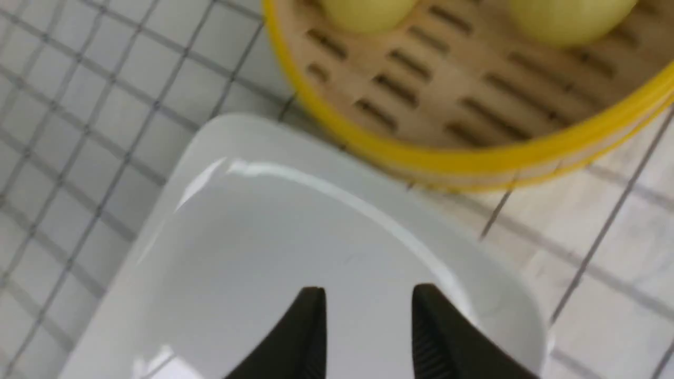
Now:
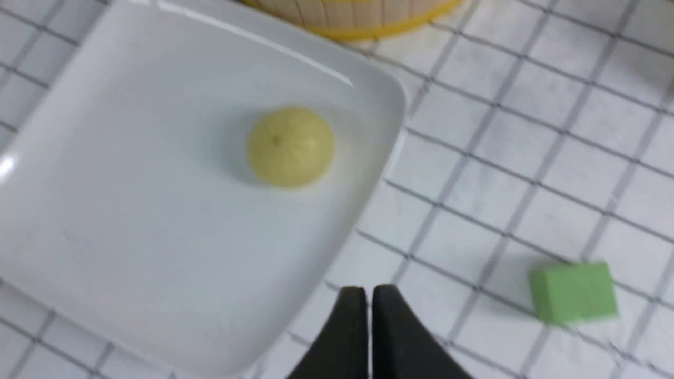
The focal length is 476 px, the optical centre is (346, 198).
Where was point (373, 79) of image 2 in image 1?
[502, 263]
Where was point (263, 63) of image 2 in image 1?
[362, 223]
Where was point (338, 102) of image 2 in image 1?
[456, 279]
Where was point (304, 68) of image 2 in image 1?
[412, 233]
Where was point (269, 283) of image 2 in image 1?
out of view
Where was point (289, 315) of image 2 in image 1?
out of view
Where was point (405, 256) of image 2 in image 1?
out of view
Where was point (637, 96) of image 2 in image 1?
out of view
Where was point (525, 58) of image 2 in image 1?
out of view
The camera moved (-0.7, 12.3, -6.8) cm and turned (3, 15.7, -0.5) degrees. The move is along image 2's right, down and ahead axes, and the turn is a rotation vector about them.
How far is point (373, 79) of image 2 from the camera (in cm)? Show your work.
Match in image 1: (502, 263)
Lens distortion: small
With the camera's turn undone = (502, 263) rotated by (-3, -15.7, 0.5) degrees = (366, 286)
Parallax in y = 286 - 79 = 207 px
Pixels from centre = 286 - 198 = 88 px
Depth = (focal length * move down - pixels from centre * move ahead) / parallax = (476 * 12.3 - 88 * (-6.8)) / 207 = (5854.8 - (-598.4)) / 207 = 6453.2 / 207 = 31.2 cm
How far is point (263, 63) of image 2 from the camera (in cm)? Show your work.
Match in image 1: (362, 223)
Lens distortion: small
With the camera's turn undone = (362, 223) rotated by (-3, -15.7, 0.5) degrees = (229, 249)
Parallax in y = 249 - 63 = 186 px
Pixels from centre = 249 - 198 = 51 px
Depth = (focal length * move down - pixels from centre * move ahead) / parallax = (476 * 12.3 - 51 * (-6.8)) / 186 = (5854.8 - (-346.8)) / 186 = 6201.6 / 186 = 33.3 cm
